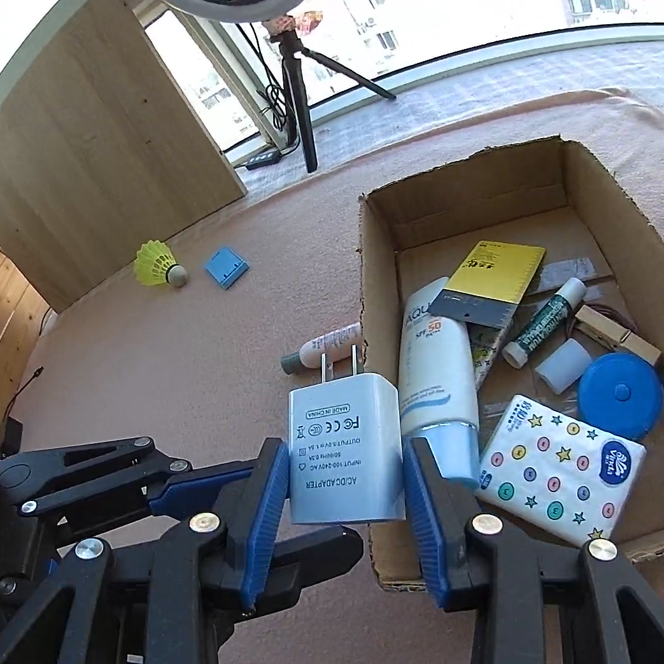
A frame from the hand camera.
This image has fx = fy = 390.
Towing the white AC adapter and the sunscreen tube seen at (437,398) away from the lens together, is the sunscreen tube the trailing one? No
Cropping in from just one edge, from which edge, top or bottom, would the white AC adapter survive longer than the yellow shuttlecock? Top
In the camera image, which one lacks the other on its left side: the yellow shuttlecock or the sunscreen tube? The yellow shuttlecock
If I exchange the positions of the grey cap seen at (293,363) and the sunscreen tube, which way does the sunscreen tube travel in this photo, right or left? Left
Should the operator aim the camera further right or left to frame the yellow shuttlecock in the middle? Left
If the lens is focused on the yellow shuttlecock, should I tell the photographer to turn the focus nearer or farther to sharpen the sunscreen tube? Nearer
